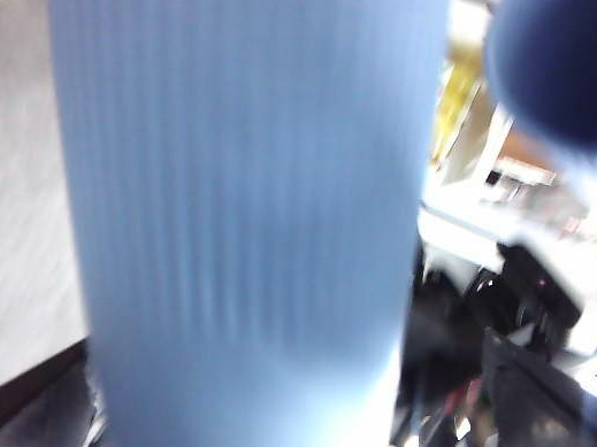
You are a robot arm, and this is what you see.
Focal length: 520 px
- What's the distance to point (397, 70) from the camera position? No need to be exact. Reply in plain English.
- The distance from the camera to point (397, 70) is 7cm.
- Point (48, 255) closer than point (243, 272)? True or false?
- False.
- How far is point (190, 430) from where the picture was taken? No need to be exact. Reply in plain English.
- Along the camera's viewing axis, point (190, 430) is 8cm out.
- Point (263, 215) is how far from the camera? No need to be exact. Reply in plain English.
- The distance between the camera and point (263, 215) comes out to 7cm.
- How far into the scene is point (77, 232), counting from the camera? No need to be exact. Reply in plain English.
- Point (77, 232) appears at a camera distance of 8cm.
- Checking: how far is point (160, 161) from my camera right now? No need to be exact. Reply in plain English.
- The camera sees point (160, 161) at a depth of 6cm.
